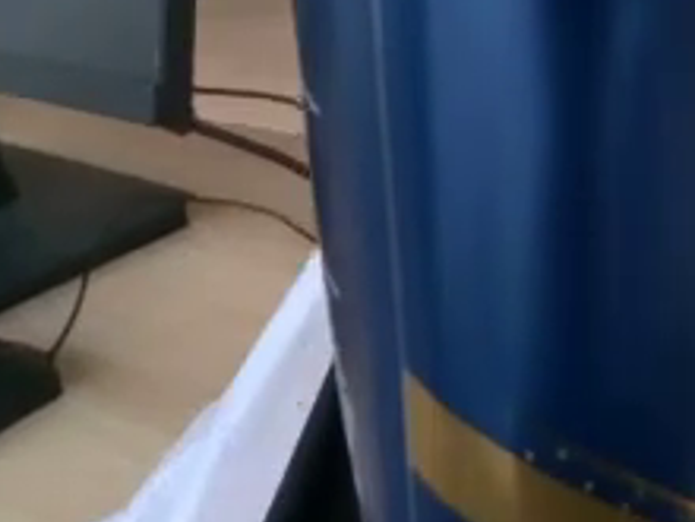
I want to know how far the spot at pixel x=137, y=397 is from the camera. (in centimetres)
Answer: About 41.1cm.
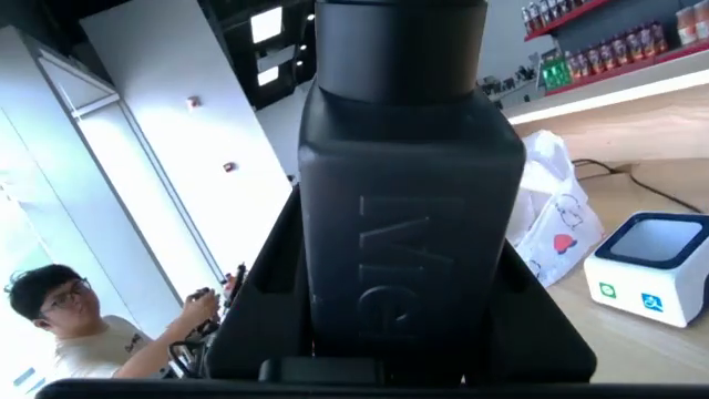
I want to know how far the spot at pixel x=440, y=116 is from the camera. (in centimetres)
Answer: About 6.1cm.
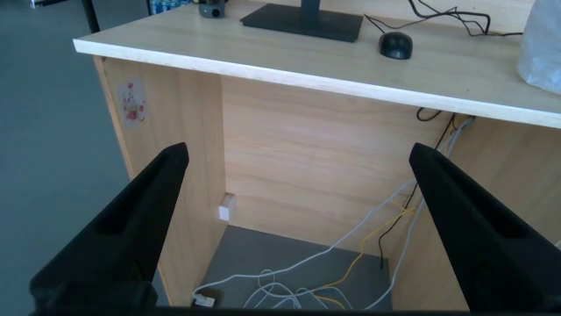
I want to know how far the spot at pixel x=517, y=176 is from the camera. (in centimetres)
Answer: About 57.6cm.
